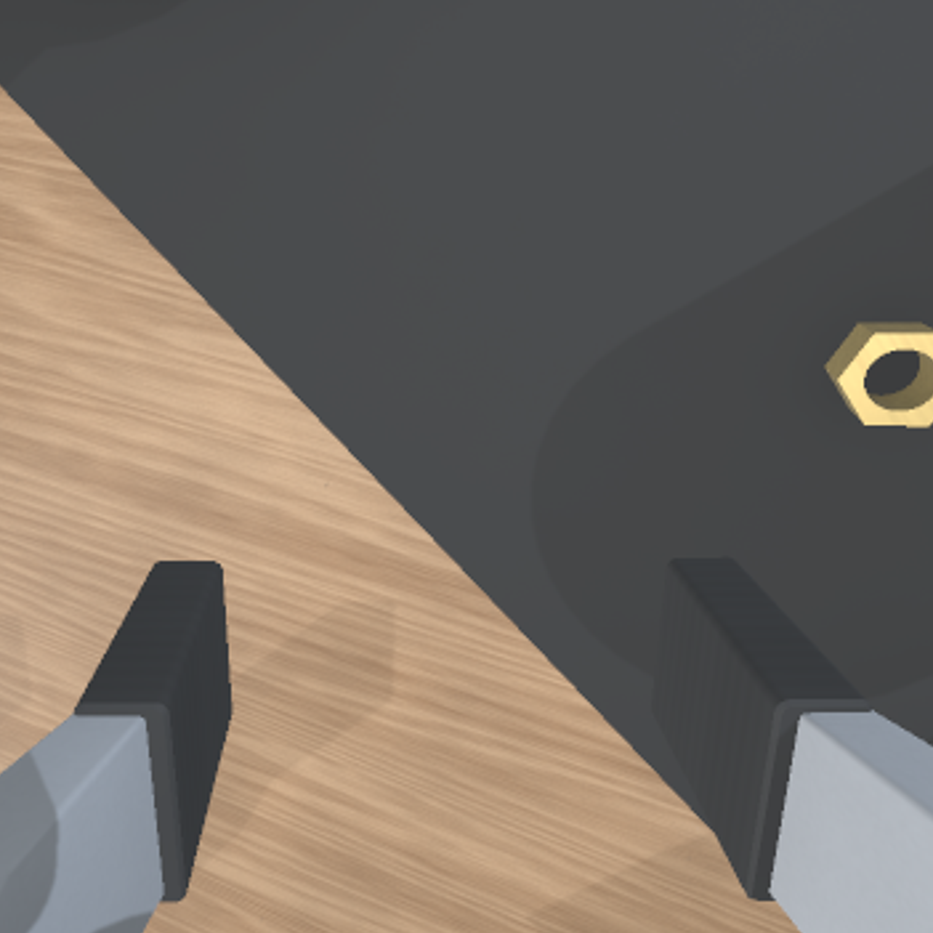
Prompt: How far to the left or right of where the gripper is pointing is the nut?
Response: Maybe 8 cm right.

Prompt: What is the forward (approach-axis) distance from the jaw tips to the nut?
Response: Approx. 3 cm.

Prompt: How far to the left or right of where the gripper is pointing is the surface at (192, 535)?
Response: Best guess: 6 cm left.

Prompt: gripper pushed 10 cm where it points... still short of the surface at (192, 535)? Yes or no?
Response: no

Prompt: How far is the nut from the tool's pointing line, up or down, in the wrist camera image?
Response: A correction of 3 cm up.

